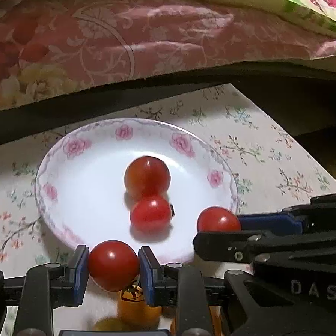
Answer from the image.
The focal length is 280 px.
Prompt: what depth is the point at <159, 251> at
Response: 22.5 centimeters

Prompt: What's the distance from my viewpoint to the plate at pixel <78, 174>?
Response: 27.0 centimeters

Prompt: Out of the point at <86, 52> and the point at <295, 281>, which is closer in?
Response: the point at <295, 281>

